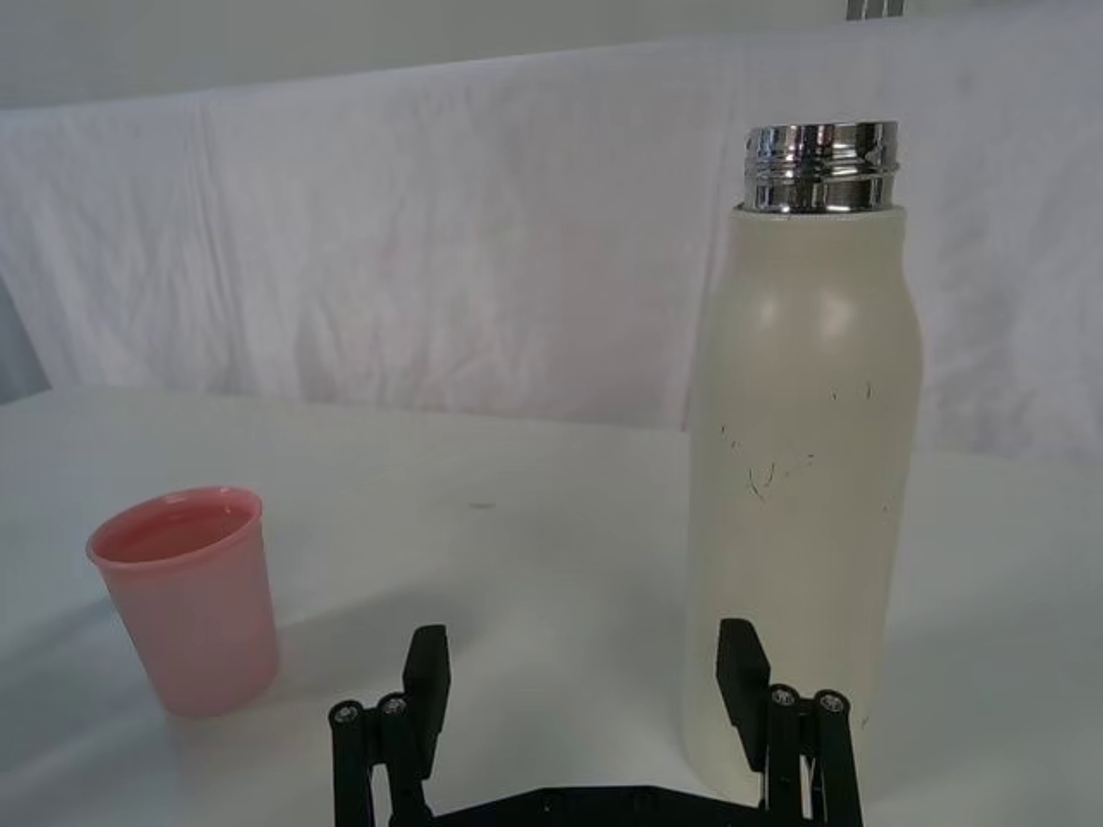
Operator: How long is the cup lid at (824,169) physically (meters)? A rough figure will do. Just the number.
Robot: 0.04
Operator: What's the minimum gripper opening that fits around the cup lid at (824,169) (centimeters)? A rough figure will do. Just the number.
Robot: 2
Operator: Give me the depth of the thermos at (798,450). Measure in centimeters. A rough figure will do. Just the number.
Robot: 20
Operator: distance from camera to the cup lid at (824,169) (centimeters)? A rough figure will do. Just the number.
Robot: 19
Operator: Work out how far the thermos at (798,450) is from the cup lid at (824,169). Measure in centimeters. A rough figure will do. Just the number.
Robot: 8
